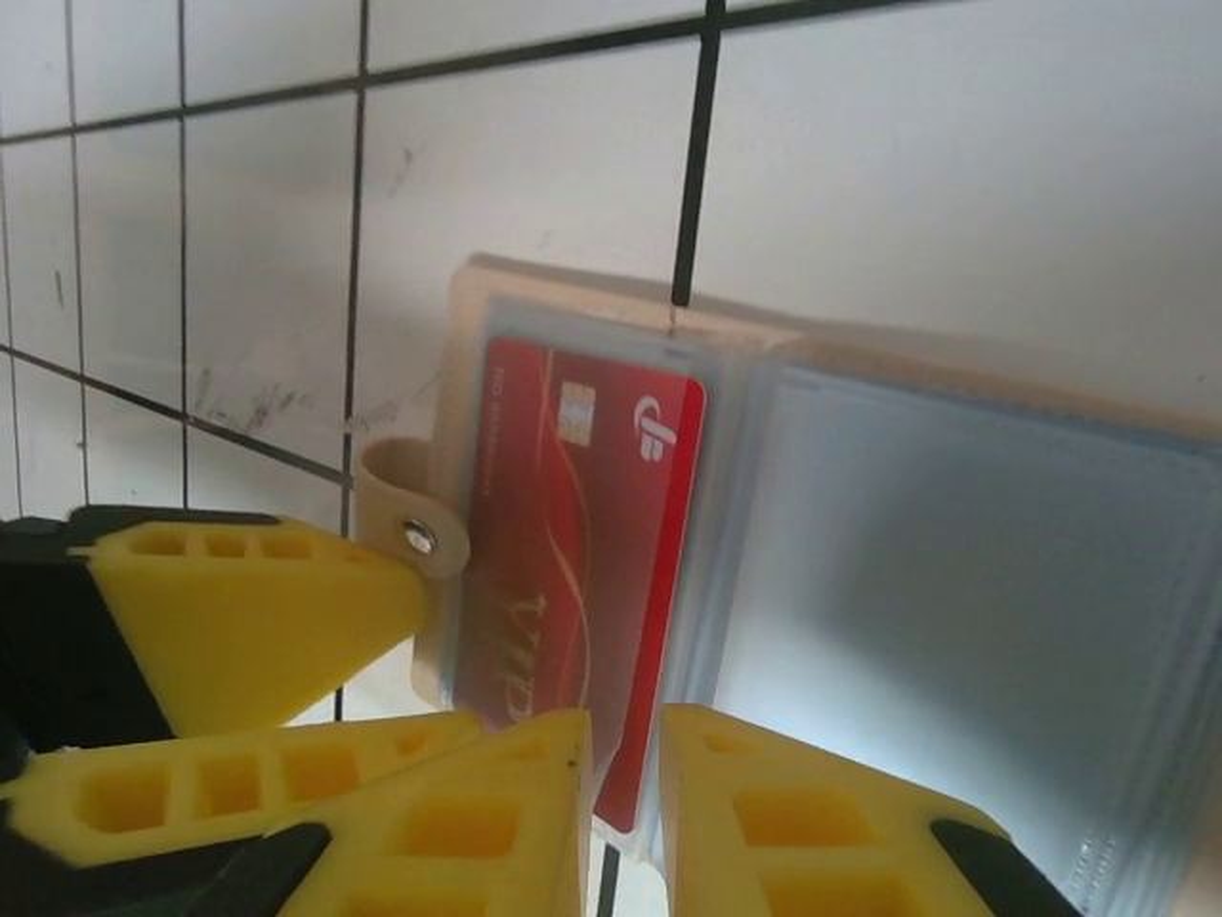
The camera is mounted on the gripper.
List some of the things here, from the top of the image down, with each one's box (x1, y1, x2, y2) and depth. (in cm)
- beige card holder: [355, 256, 1222, 917]; 16.2 cm
- red bank card: [453, 338, 705, 833]; 13.9 cm

